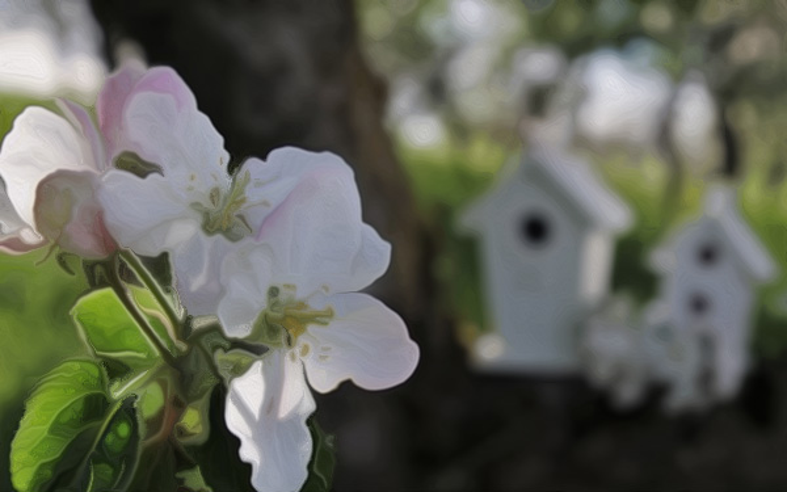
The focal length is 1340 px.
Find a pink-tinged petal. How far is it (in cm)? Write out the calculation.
Location: (315, 223)
Edge pixels: (269, 155), (360, 289)
Apparent span = √((360 − 269)² + (289 − 155)²) = 162 px
Actual span ≈ 2.8 cm
Depth = focal length × actual span / apparent span = 1340 × 2.8 / 162 = 23.2 cm
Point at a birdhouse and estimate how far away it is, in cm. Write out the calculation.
Location: (542, 259)
Edge pixels: (524, 369), (560, 151)
Apparent span = √((560 − 524)² + (369 − 151)²) = 221 px
Actual span ≈ 17.9 cm
Depth = focal length × actual span / apparent span = 1340 × 17.9 / 221 = 108.5 cm
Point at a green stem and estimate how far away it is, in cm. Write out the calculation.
Location: (138, 314)
Edge pixels: (109, 272), (173, 366)
Apparent span = √((173 − 109)² + (366 − 272)²) = 114 px
Actual span ≈ 2.1 cm
Depth = focal length × actual span / apparent span = 1340 × 2.1 / 114 = 24.7 cm
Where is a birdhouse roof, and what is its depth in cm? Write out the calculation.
Location: (563, 181)
Edge pixels: (497, 181), (627, 206)
Apparent span = √((627 − 497)² + (206 − 181)²) = 132 px
Actual span ≈ 10.4 cm
Depth = focal length × actual span / apparent span = 1340 × 10.4 / 132 = 105.6 cm
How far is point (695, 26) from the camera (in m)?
1.282
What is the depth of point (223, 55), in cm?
78.9
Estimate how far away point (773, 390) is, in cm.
106.0
